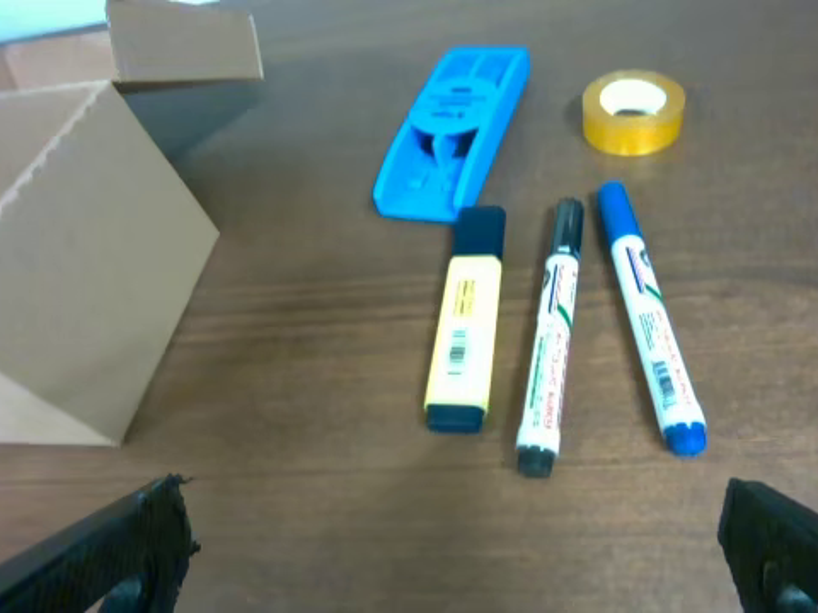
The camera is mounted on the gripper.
> Could you tell me whether the yellow highlighter would fit into a gap 5 centimeters wide? True or false?
true
> Determine whether the yellow tape roll is narrower than 10 centimeters. True or false?
true
